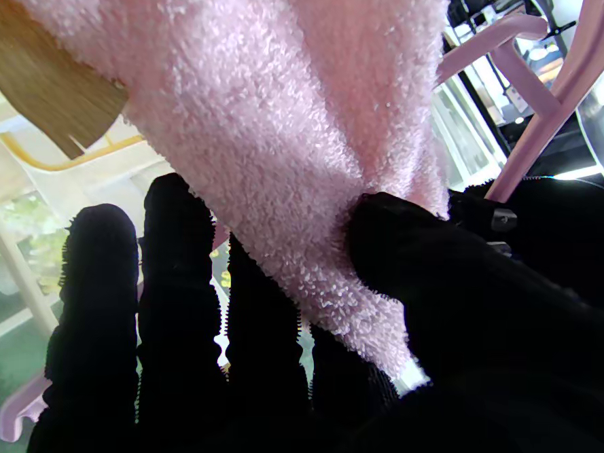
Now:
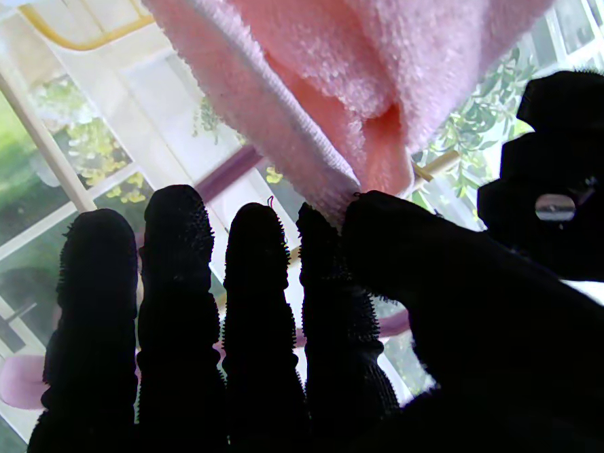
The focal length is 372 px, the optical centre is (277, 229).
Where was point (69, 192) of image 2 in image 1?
[26, 298]
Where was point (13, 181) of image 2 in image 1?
out of view
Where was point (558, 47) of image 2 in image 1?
[461, 170]
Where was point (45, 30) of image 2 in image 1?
[21, 154]
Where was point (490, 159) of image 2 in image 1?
hidden
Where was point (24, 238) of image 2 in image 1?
out of view
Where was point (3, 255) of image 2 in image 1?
out of view
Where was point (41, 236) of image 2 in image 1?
out of view
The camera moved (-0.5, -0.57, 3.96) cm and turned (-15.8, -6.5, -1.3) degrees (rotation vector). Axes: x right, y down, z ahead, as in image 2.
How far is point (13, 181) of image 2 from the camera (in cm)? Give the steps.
In image 1: out of view, so can't triangulate
Depth ≈ 42.4 cm
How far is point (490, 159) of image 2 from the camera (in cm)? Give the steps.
In image 1: hidden, so can't triangulate
Depth ≈ 67.3 cm
